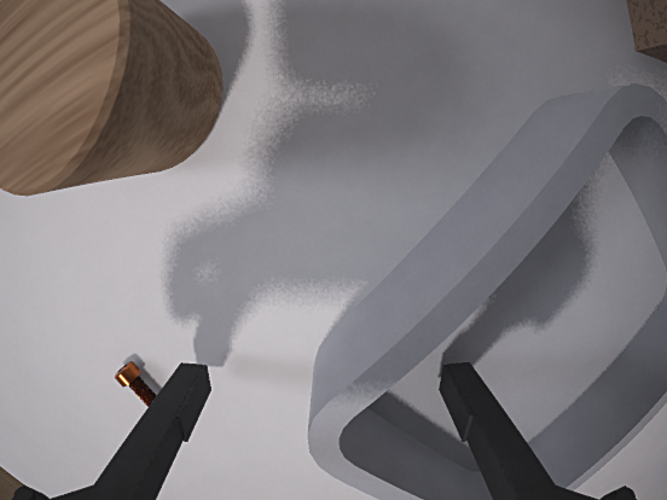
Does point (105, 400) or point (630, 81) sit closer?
point (630, 81)

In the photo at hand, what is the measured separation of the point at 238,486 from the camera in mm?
125

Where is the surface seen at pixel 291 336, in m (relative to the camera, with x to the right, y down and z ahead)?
(-0.012, 0.026, 0.104)

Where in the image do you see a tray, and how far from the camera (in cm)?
[544,327], 10.1 cm

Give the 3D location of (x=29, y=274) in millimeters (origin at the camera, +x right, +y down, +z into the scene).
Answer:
(-115, 10, 99)

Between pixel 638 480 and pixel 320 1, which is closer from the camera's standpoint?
pixel 320 1

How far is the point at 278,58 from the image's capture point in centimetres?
8.2

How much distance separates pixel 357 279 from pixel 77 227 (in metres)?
0.091

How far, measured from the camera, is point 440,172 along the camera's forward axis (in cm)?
9.1

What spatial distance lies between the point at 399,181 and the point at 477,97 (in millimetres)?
33

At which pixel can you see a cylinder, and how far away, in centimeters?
(85, 80), 3.8 centimeters

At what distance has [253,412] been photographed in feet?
0.368

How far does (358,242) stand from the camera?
96mm

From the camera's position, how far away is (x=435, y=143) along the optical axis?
0.088 metres

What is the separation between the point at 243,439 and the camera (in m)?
0.116

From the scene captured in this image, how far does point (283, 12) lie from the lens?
0.079 metres

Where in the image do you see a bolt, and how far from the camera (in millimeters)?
[134, 382], 103 millimeters

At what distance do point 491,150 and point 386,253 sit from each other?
41 millimetres

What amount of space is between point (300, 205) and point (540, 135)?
0.065m
